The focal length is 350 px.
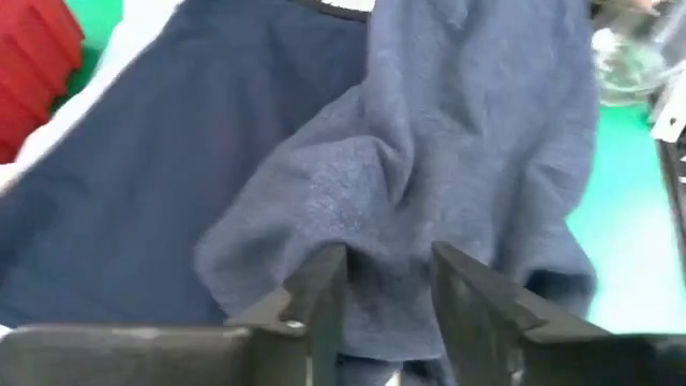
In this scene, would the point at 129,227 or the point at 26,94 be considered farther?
the point at 26,94

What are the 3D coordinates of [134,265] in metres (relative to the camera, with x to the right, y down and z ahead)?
(-0.103, 0.034, 0.168)

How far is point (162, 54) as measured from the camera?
226 mm

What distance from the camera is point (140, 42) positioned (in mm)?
275

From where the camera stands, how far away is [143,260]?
16.9 centimetres

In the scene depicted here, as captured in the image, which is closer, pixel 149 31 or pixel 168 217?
pixel 168 217

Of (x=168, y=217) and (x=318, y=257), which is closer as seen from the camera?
(x=318, y=257)

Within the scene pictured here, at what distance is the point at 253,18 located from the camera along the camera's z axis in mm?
265

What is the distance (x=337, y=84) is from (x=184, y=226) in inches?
5.70

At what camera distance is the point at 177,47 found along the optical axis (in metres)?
0.23

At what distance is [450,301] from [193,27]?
0.25m

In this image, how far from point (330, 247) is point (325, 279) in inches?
0.93

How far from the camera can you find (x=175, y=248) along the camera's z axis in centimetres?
17.1

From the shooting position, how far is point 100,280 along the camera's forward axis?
164 millimetres

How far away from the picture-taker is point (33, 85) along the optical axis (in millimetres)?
264

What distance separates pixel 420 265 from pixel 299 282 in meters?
0.05

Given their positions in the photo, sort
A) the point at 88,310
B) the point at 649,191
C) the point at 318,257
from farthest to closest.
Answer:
1. the point at 649,191
2. the point at 88,310
3. the point at 318,257

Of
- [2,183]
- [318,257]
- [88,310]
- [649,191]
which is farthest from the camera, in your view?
[649,191]

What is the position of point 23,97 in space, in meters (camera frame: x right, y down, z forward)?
(-0.240, -0.074, 0.256)

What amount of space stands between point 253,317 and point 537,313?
1.99 inches

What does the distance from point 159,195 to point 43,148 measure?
83 millimetres

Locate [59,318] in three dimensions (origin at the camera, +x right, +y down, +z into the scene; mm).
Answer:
(-131, 56, 157)

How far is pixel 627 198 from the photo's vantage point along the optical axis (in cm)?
29.5
